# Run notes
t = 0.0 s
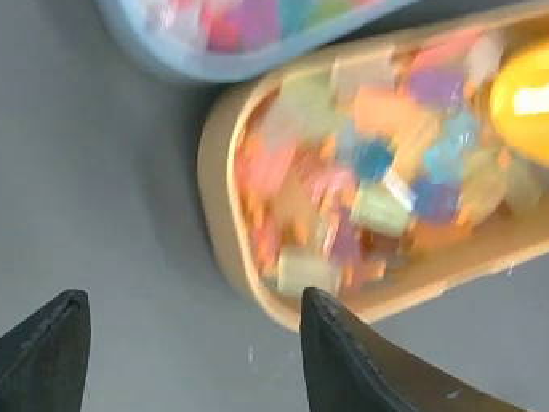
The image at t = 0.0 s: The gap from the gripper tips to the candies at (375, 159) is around 15 centimetres.
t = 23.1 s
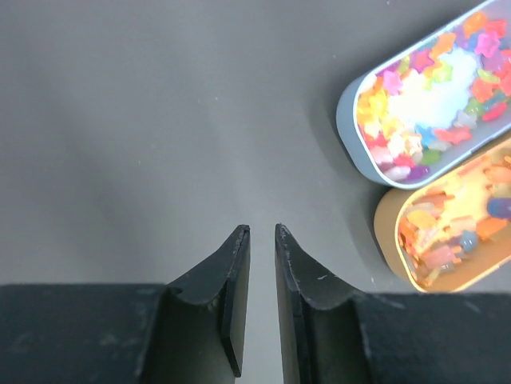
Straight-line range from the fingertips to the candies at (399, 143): 18 centimetres.
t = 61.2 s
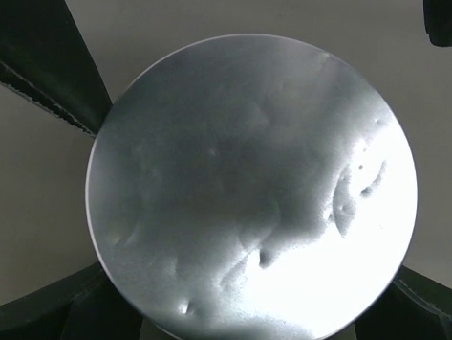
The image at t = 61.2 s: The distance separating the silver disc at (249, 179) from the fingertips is 6 centimetres.
